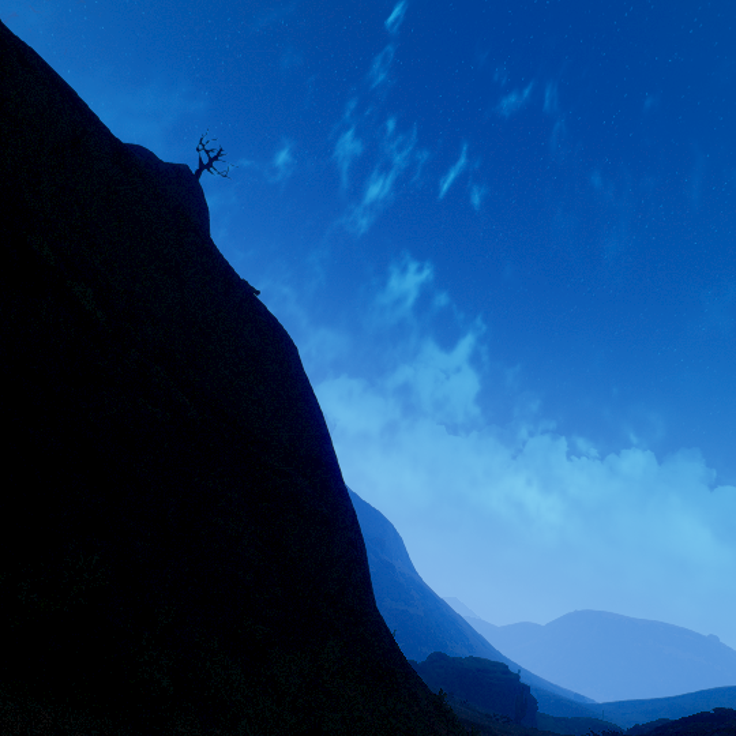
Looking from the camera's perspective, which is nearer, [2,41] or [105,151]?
[2,41]

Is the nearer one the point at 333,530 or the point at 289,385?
the point at 333,530

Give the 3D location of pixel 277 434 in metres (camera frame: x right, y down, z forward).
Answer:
(-3.21, 2.33, 15.72)

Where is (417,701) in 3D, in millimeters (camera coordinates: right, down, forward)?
(1190, 7870, 10697)

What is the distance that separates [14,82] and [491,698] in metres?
68.5

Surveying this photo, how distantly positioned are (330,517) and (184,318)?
8.11m

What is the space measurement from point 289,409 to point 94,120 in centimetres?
1090

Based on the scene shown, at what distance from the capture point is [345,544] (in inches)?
559

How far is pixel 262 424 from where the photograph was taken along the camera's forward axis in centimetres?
1535

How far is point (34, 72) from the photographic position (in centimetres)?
872

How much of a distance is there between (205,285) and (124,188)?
447 centimetres

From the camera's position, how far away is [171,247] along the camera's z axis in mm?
14088

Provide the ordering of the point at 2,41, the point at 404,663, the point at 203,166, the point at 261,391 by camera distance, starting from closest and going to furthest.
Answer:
the point at 2,41, the point at 404,663, the point at 261,391, the point at 203,166

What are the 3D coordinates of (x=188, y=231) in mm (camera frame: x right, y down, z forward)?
(-6313, -4850, 15302)

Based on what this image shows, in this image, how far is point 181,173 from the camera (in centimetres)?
2415

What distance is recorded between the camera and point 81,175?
34.5 feet

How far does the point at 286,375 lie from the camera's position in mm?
17852

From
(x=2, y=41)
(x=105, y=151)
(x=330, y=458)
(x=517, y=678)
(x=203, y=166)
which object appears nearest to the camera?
(x=2, y=41)

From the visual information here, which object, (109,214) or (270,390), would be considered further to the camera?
(270,390)

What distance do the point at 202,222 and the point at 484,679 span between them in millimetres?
61295

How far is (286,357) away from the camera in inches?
722

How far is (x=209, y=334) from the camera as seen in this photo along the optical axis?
15801 mm

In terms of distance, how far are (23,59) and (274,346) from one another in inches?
444
